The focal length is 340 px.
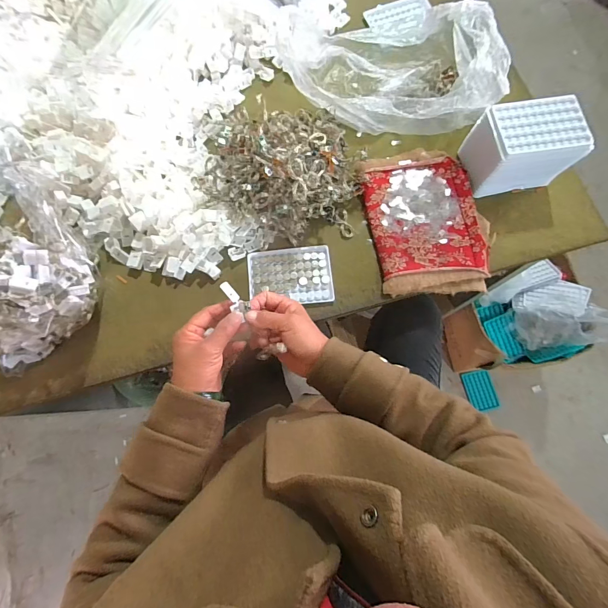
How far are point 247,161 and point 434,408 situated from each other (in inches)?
16.46

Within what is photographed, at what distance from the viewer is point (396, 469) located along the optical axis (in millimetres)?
274

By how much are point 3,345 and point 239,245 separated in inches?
13.40

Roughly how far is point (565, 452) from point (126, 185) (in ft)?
4.788

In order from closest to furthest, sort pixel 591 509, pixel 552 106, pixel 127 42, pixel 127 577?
1. pixel 127 577
2. pixel 552 106
3. pixel 127 42
4. pixel 591 509

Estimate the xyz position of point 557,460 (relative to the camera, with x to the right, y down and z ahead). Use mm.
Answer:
(777, 480, 1048)

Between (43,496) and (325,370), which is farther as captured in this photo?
(43,496)

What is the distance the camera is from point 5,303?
425 mm

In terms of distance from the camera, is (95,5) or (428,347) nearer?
(428,347)

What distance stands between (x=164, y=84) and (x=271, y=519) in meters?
0.660

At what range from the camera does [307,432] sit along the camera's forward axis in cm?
35.7

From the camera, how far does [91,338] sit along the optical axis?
52.0 centimetres

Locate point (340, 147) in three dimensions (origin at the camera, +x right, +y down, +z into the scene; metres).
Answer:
(0.061, -0.264, 0.577)

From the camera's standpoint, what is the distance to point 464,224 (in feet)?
1.728

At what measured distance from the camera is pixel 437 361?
56.5 centimetres

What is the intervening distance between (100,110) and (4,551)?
1254mm

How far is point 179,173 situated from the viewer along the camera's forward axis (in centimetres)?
55.6

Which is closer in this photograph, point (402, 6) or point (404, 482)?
point (404, 482)

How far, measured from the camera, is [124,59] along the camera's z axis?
548 millimetres

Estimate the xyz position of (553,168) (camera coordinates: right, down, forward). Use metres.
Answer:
(0.374, -0.204, 0.514)

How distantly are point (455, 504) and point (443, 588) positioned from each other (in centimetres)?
8.5

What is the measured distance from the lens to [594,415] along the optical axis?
1073mm

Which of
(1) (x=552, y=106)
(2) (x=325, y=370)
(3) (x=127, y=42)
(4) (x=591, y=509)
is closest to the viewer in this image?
(2) (x=325, y=370)
